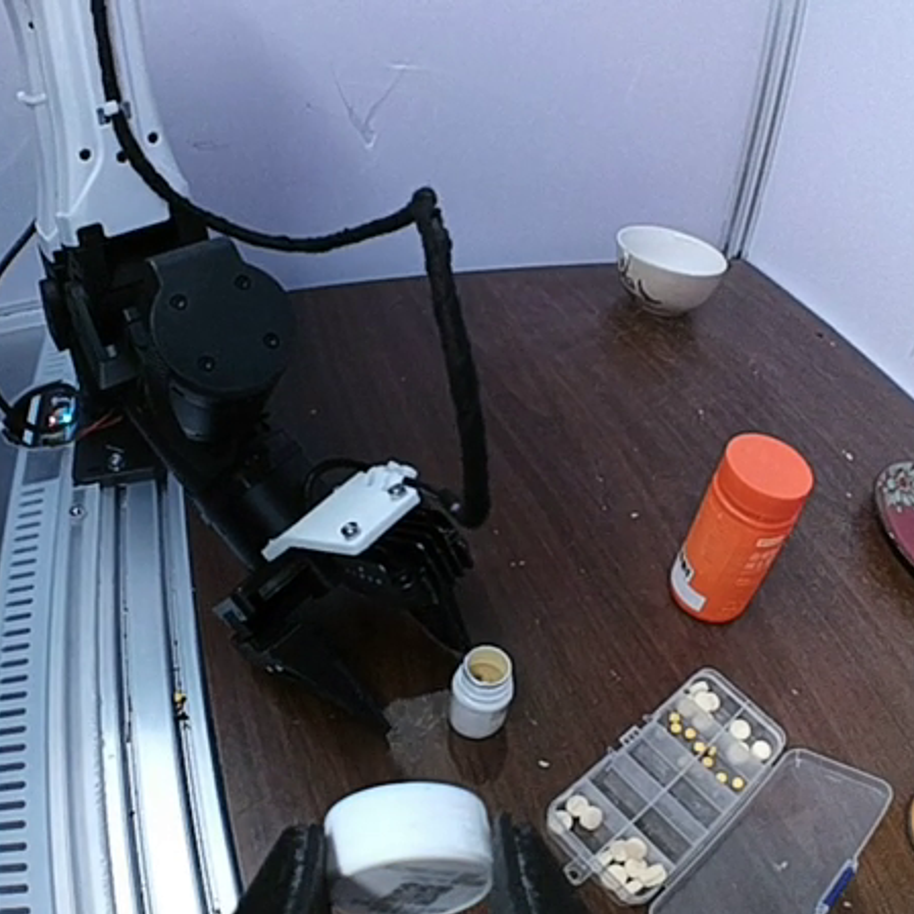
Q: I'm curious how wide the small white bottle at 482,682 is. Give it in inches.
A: 1.1 inches
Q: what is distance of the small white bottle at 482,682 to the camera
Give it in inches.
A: 11.9 inches
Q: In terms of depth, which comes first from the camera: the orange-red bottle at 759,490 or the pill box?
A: The pill box
